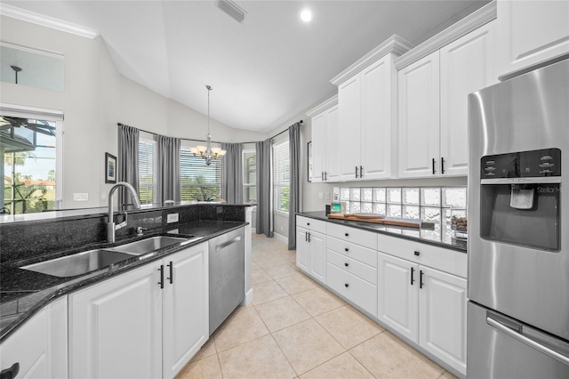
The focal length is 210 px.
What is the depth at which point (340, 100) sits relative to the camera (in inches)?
111

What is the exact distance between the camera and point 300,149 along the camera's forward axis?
4.41 m

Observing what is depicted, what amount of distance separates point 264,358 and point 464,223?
1.79 m

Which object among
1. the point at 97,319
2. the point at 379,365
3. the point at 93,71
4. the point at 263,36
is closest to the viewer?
the point at 97,319

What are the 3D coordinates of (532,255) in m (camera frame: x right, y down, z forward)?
(1.06, 0.28, 0.90)

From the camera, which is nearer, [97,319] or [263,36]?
[97,319]

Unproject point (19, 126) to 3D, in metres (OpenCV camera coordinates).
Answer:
(-3.53, -0.83, 2.83)

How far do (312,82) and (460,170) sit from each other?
2458 millimetres

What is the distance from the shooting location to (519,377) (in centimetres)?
95

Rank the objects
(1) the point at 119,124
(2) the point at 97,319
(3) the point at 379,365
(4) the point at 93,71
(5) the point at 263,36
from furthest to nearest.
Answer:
1. (1) the point at 119,124
2. (4) the point at 93,71
3. (5) the point at 263,36
4. (3) the point at 379,365
5. (2) the point at 97,319

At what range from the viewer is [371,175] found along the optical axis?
7.96ft

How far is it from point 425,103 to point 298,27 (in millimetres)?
1595

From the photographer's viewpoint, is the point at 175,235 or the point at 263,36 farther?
the point at 263,36

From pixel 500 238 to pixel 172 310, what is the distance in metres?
1.83

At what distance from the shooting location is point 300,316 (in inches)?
83.7

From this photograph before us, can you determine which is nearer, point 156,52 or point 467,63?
point 467,63

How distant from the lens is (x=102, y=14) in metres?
2.79

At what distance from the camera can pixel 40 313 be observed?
701 mm

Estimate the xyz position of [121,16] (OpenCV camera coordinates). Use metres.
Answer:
(-2.14, -2.27, 2.80)

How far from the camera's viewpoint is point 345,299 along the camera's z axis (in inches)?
92.4

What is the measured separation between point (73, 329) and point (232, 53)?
132 inches

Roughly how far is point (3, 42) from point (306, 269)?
482 centimetres

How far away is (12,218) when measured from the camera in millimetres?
1215
